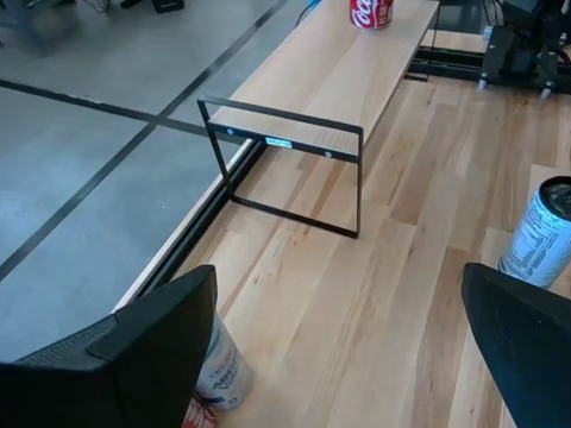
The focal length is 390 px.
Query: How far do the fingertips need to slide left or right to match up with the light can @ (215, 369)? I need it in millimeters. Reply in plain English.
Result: The left/right displacement of the light can @ (215, 369) relative to the tool tip is 89 mm left.
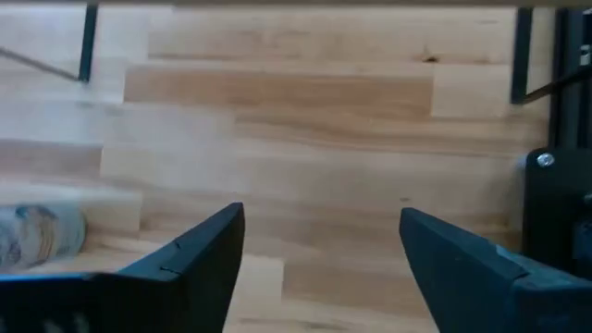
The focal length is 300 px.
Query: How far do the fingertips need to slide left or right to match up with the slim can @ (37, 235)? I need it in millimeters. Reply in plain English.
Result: The left/right displacement of the slim can @ (37, 235) relative to the tool tip is 229 mm left.
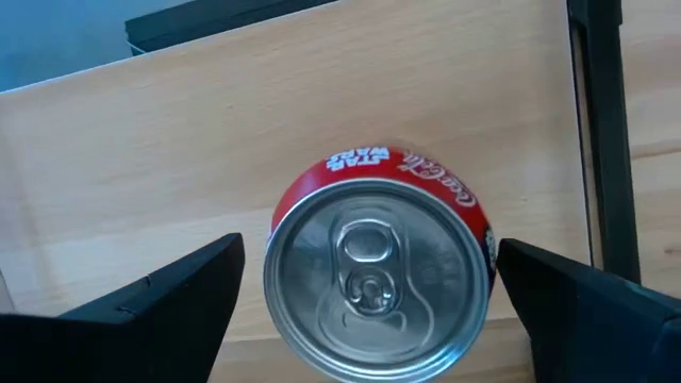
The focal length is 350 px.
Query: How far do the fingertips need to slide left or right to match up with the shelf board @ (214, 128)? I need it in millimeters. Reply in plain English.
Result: The left/right displacement of the shelf board @ (214, 128) relative to the tool tip is 92 mm left.
